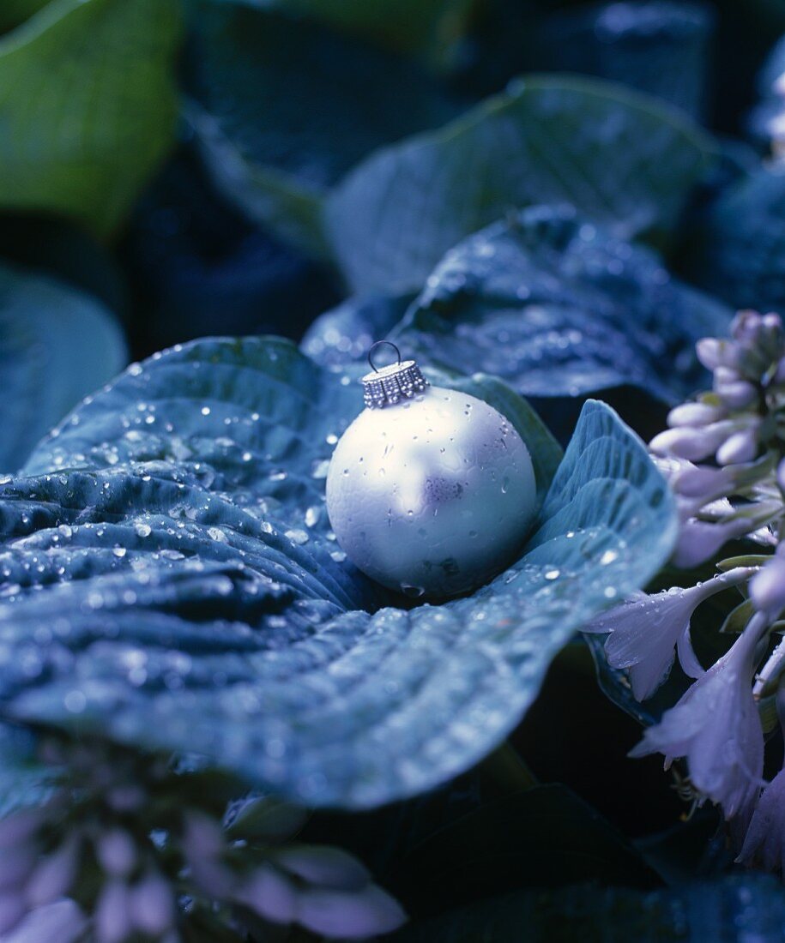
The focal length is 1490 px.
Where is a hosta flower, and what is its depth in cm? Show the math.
Position in the image: (717, 729)
Edge pixels: (708, 797), (757, 615)
Span in the image = sqrt((757 - 708)**2 + (797 - 615)**2) = 188 px
Real span ~ 3.9 cm
Distance from the camera = focal length * real span / span in the image = 1490 * 3.9 / 188 = 30.9 cm
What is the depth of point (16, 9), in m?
0.64
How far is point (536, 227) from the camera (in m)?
0.47
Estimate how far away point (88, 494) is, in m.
0.32
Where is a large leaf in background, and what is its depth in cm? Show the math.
Position in the image: (513, 172)
Edge pixels: (327, 224), (697, 130)
Span in the image = sqrt((697 - 327)**2 + (224 - 130)**2) = 382 px
Real span ~ 14.2 cm
Distance from the camera = focal length * real span / span in the image = 1490 * 14.2 / 382 = 55.4 cm
